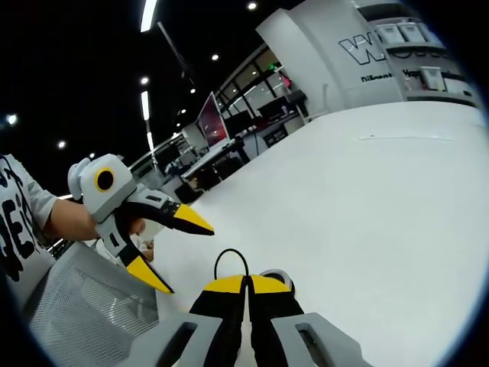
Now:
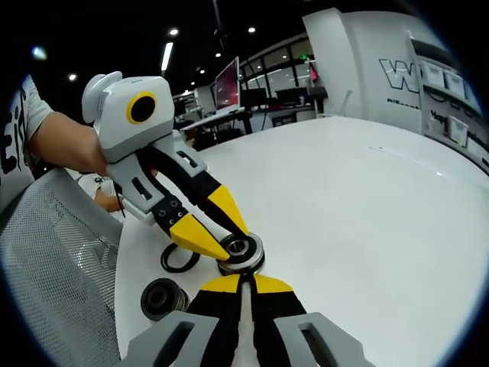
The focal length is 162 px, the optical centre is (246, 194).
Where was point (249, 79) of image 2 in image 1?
[229, 105]
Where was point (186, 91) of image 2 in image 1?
[175, 133]
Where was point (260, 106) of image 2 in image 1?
[248, 129]
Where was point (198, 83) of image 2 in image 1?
[183, 123]
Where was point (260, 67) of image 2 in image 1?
[235, 90]
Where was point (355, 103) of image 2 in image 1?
[334, 94]
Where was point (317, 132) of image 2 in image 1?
[308, 140]
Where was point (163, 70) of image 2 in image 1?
[146, 120]
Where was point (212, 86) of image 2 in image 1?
[197, 123]
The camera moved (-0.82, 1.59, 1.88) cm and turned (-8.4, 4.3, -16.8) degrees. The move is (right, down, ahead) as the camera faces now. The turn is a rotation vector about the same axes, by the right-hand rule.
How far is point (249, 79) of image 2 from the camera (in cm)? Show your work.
Same point in image 1: (229, 105)
Lens distortion: too large to triangulate
Depth: about 337.2 cm
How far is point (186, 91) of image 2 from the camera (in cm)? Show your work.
Same point in image 1: (175, 133)
Lens distortion: too large to triangulate
Depth: about 388.3 cm
